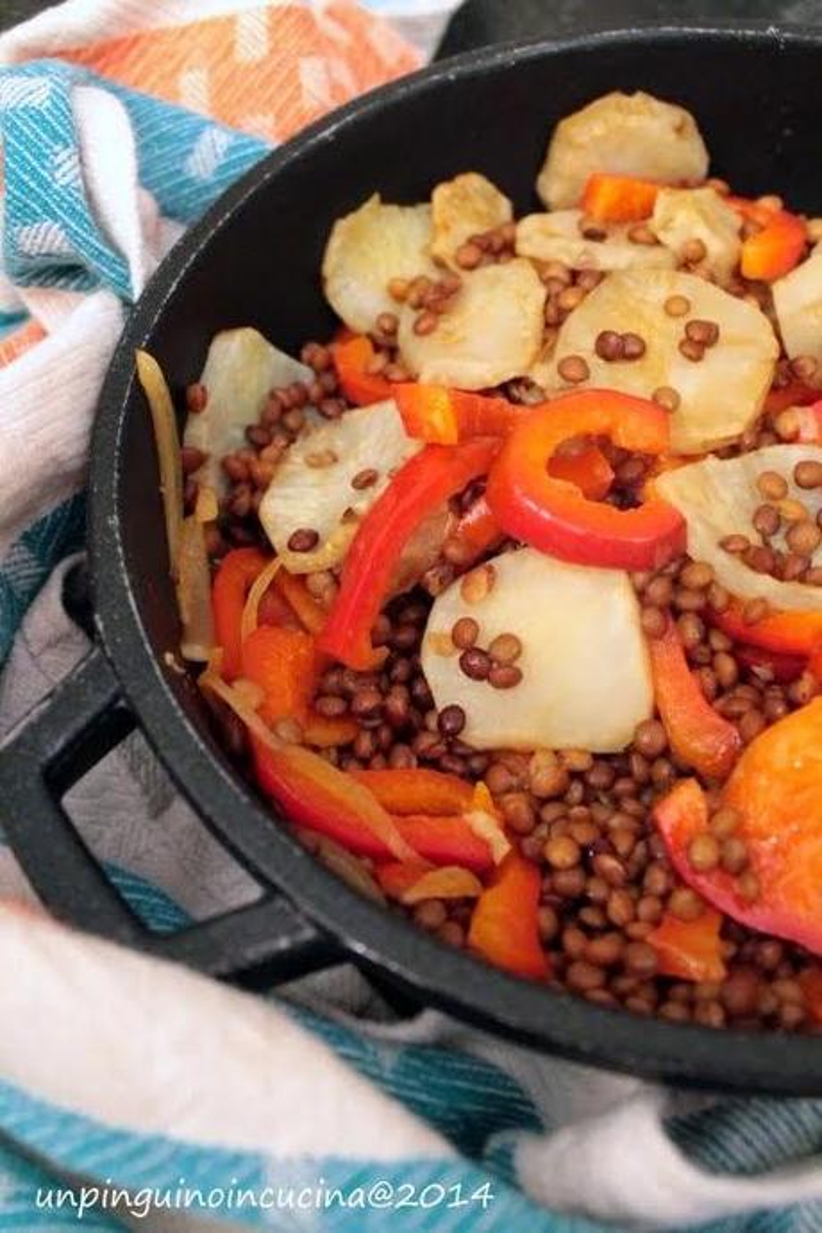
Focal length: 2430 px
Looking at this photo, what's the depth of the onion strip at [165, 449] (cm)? I'd say 56.1 cm.
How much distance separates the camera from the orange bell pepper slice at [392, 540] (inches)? Close to 21.3 in.
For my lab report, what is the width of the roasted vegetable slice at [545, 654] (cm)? Approximately 4.3 cm.
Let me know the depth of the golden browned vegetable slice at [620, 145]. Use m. About 0.617 m.
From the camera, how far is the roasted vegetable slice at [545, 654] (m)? It's about 0.535 m away.
